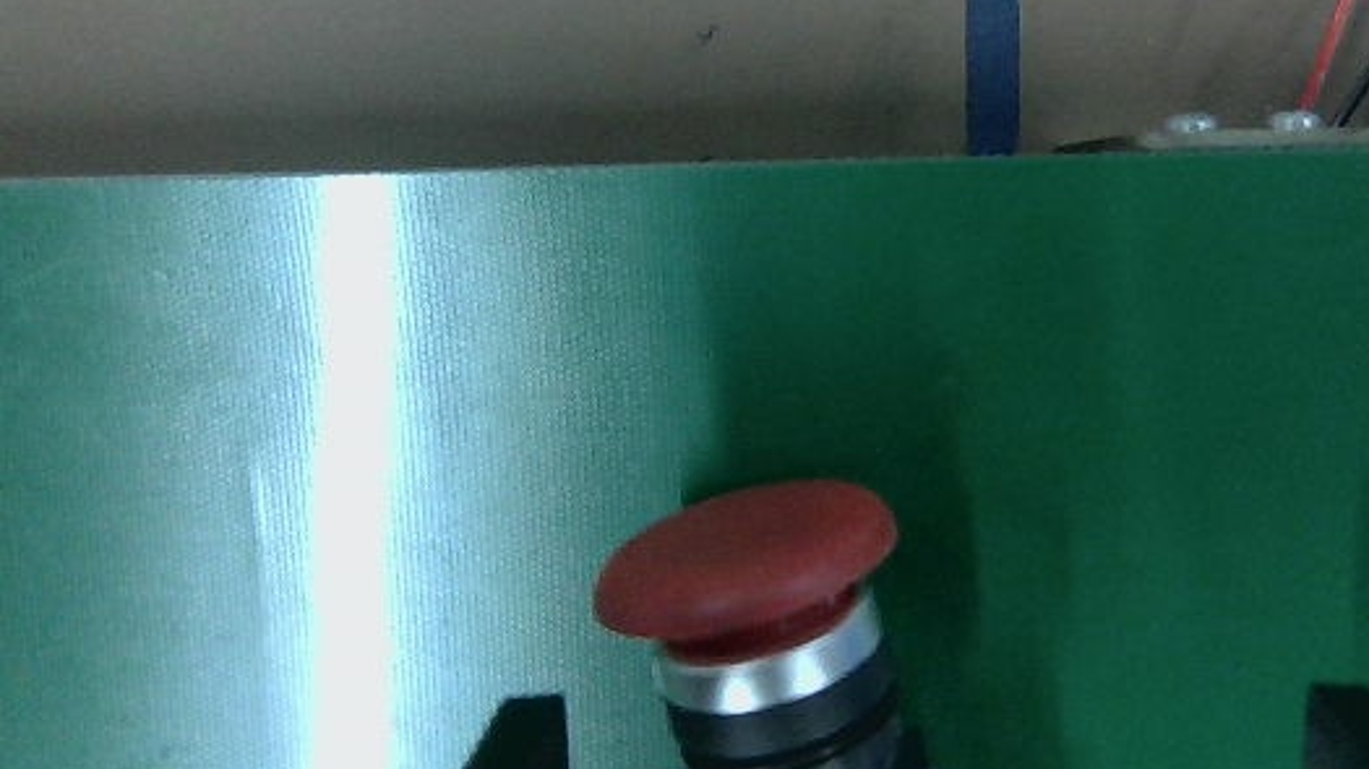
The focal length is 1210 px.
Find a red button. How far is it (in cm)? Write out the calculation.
Location: (757, 569)
Endpoints: (595, 611), (896, 536)
Size in pixels = √((896 - 595)² + (611 - 536)²) = 310 px
Actual size ≈ 4.0 cm
Depth = focal length × actual size / size in pixels = 1210 × 4.0 / 310 = 15.6 cm
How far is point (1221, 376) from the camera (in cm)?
17.0
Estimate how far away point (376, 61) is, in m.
0.241
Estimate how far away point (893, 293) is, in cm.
17.1
